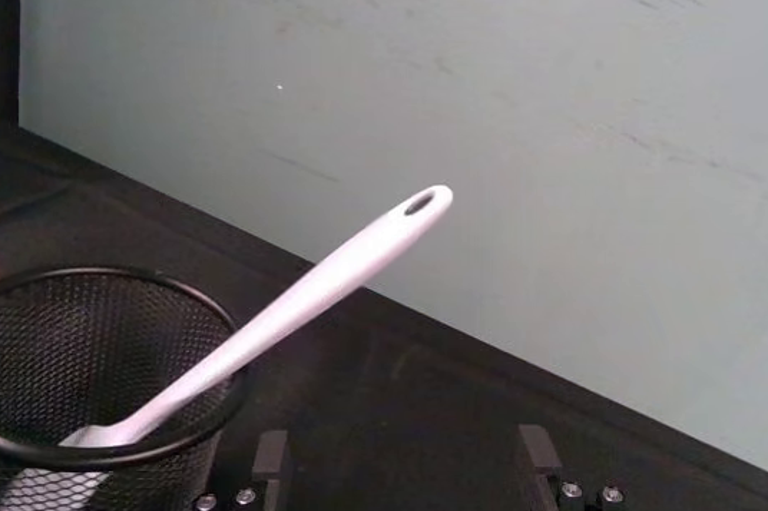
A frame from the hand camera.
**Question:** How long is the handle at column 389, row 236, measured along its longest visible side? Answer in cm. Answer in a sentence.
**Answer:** At its longest, the handle at column 389, row 236 measures roughly 13.0 cm.

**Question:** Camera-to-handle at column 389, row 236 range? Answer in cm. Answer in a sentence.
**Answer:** Measured from the camera, the handle at column 389, row 236 is 16.6 cm away.

